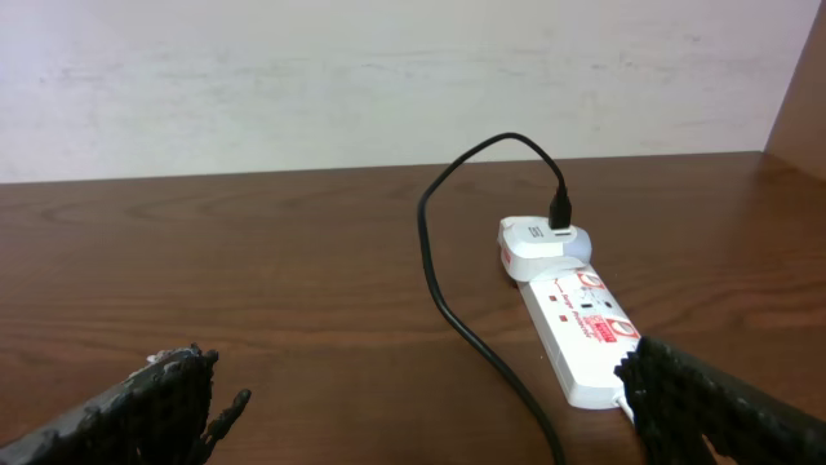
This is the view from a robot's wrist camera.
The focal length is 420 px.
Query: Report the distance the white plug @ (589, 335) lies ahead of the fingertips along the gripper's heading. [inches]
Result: 6.5
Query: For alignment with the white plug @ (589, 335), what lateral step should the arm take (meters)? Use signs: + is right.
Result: 0.125
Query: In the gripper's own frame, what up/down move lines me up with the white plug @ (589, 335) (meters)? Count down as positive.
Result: 0.117
